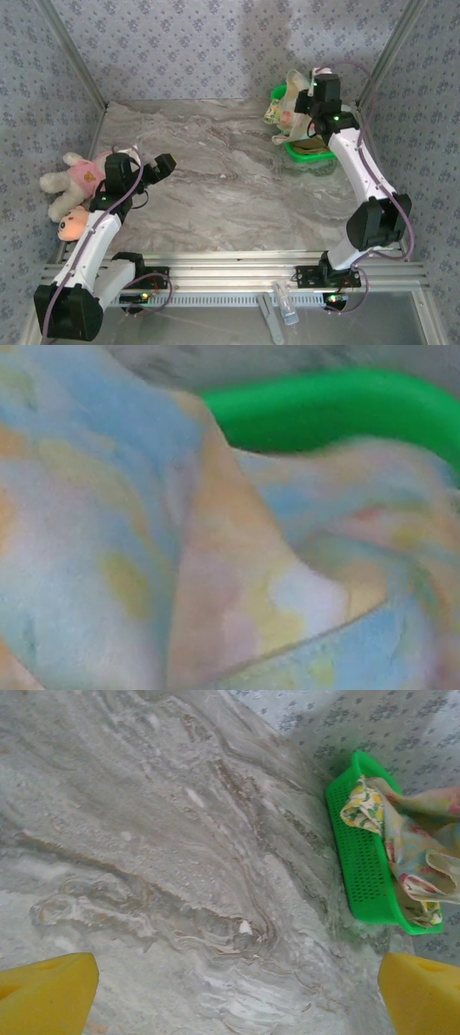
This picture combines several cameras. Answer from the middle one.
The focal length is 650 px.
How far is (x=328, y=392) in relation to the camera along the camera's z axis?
0.432m

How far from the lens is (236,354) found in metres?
0.424

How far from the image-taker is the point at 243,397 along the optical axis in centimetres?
42.4

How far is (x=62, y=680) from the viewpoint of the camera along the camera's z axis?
69mm

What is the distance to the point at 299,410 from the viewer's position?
43.5 centimetres

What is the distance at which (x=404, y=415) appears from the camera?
0.434m

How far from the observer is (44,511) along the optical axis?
73mm
